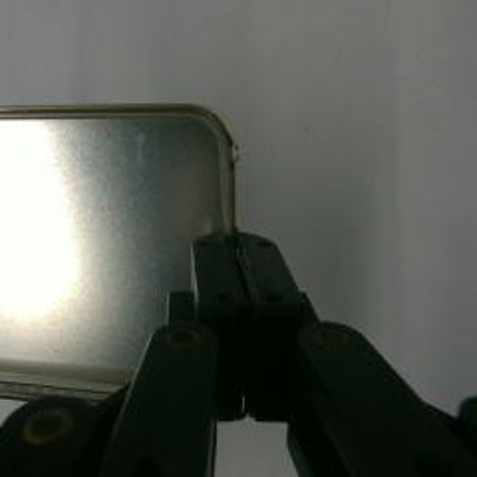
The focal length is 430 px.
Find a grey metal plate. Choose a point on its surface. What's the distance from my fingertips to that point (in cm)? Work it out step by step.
Where the fingertips would meet: at (231, 267), depth ~ 11.4 cm
Grey metal plate: at (38, 209), depth ~ 10.5 cm
Forward = object depth - fingertip depth = 10.5 - 11.4 = -0.9 cm
Right of the fingertips ~ -4.8 cm
Down from the fingertips ~ -1.5 cm
Straight-line distance = sqrt(forward**2 + right**2 + down**2) = sqrt((-0.9)**2 + (-4.8)**2 + (-1.5)**2) = 5.1 cm
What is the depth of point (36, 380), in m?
0.119
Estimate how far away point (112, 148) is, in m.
0.100
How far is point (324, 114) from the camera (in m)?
0.170
